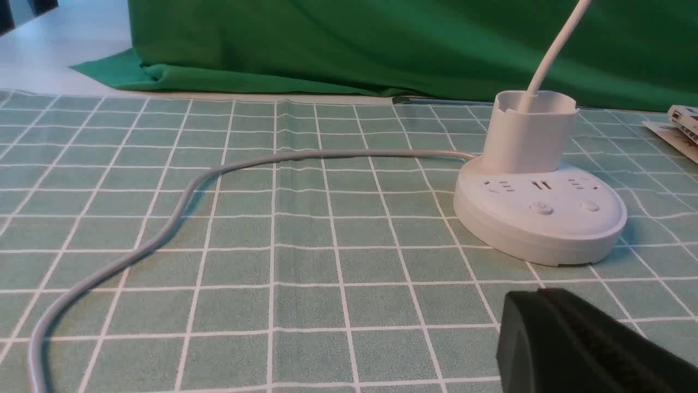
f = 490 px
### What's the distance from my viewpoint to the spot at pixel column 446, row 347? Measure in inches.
11.8 in

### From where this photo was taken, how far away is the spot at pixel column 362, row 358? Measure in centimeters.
28.9 cm

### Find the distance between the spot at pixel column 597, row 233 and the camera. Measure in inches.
14.3 in

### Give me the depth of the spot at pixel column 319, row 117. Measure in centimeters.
56.7 cm

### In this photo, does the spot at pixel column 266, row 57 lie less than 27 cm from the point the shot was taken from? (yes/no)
no

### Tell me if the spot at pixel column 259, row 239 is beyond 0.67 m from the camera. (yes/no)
no

